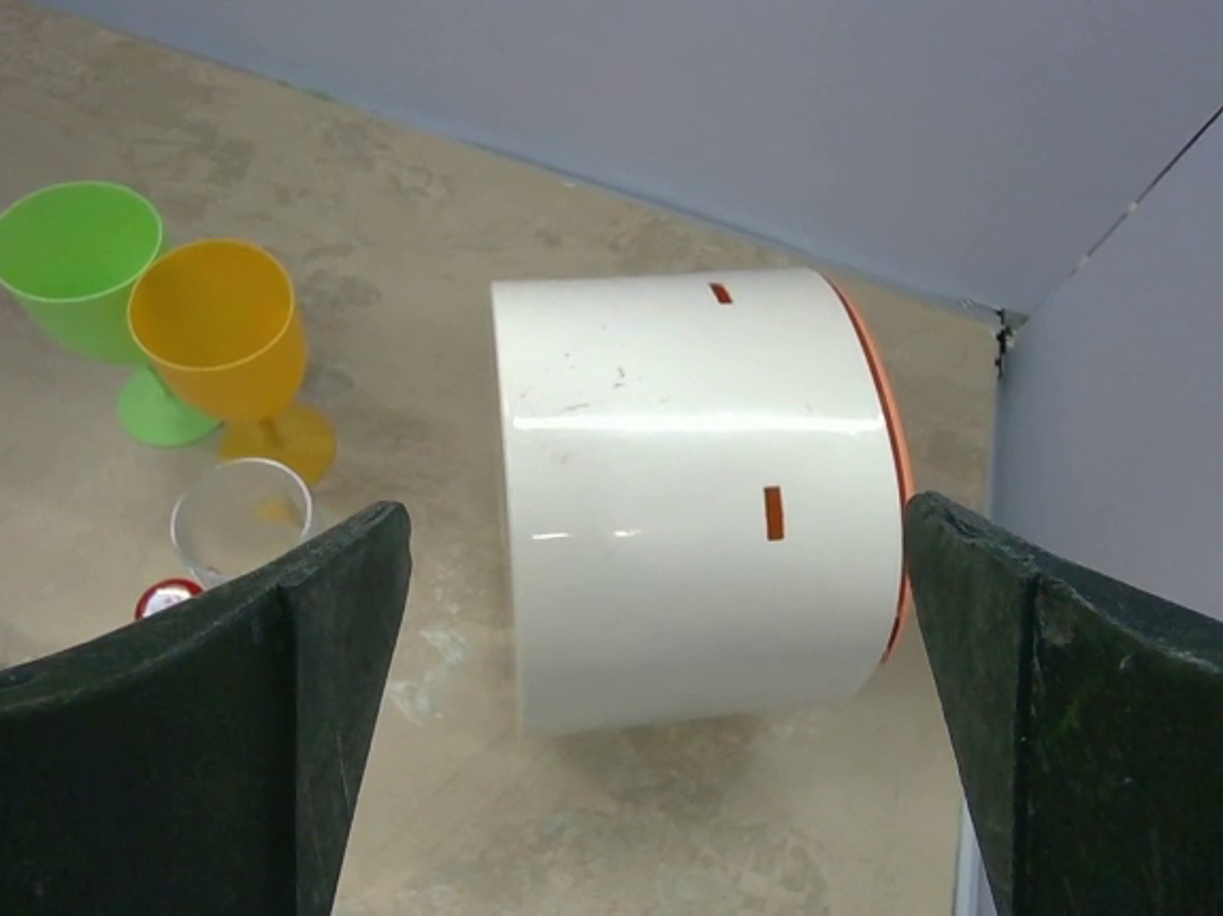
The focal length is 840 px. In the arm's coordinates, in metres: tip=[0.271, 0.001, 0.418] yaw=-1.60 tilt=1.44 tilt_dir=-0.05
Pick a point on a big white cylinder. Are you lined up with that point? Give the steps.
Big white cylinder: at (708, 459)
Going straight down, the gripper lands at: (543, 796)
Error right in the picture ≈ 0.050 m
Error up in the picture ≈ 0.100 m
Picture right, in the arm's axes = (cos(yaw), sin(yaw)) = (cos(-1.60), sin(-1.60)) = (-0.029, -1.000)
Picture up, in the arm's axes = (-sin(yaw), cos(yaw)) = (1.000, -0.029)
Move = error right · picture right + error up · picture up = 0.050 · (-0.029, -1.000) + 0.100 · (1.000, -0.029) = (0.099, -0.053) m
Goal = tip + move = (0.271, 0.001) + (0.099, -0.053) = (0.370, -0.052) m
Distance to move = √(0.099² + (-0.053)²) = 0.112 m
Lined up (within 0.02 m)? 0.112 ≥ 0.02, so no
